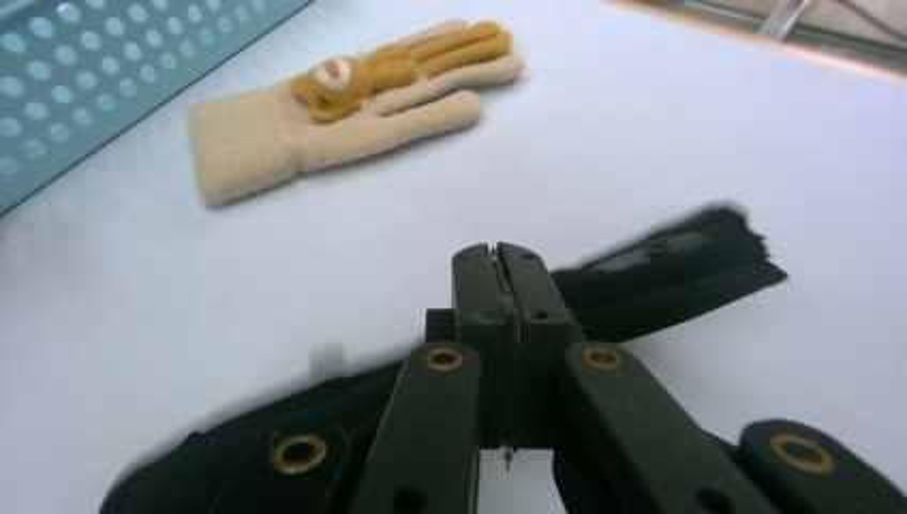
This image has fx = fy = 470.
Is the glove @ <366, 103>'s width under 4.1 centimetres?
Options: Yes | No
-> No
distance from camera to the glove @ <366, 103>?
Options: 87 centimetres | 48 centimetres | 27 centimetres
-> 27 centimetres
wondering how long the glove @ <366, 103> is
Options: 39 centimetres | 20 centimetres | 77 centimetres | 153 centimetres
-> 20 centimetres
